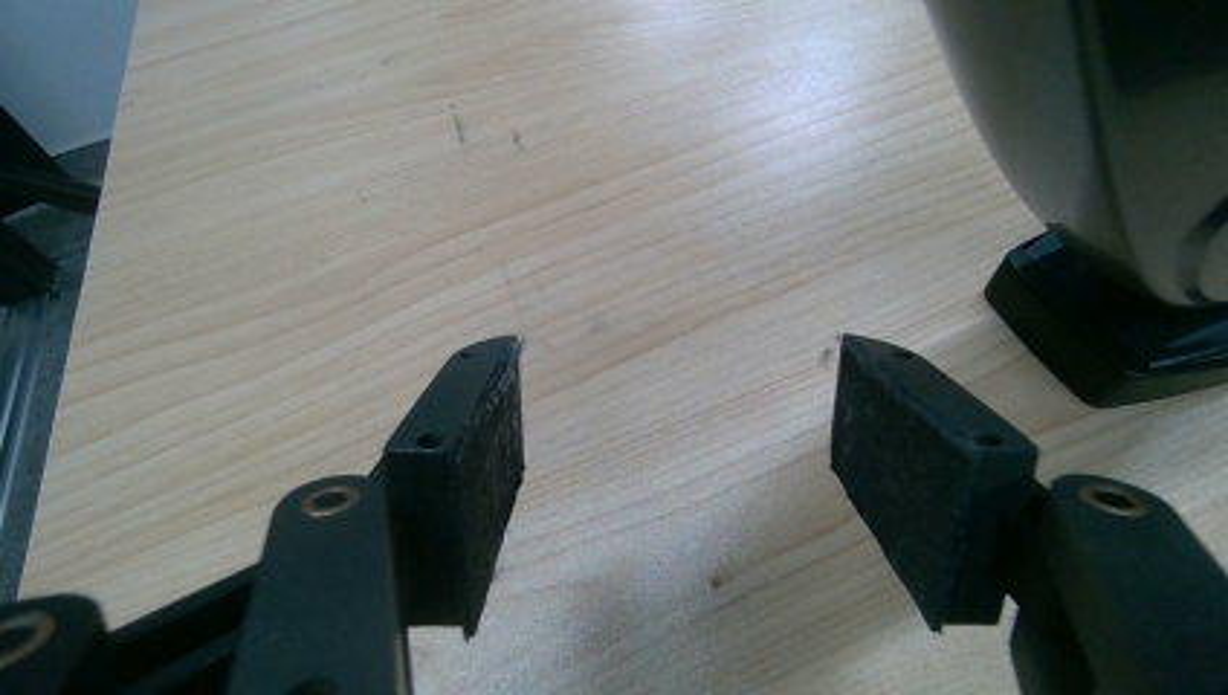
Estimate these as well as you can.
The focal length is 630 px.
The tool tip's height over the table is 0.054 meters.
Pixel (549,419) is 0.000 meters above the table.
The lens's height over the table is 0.151 meters.
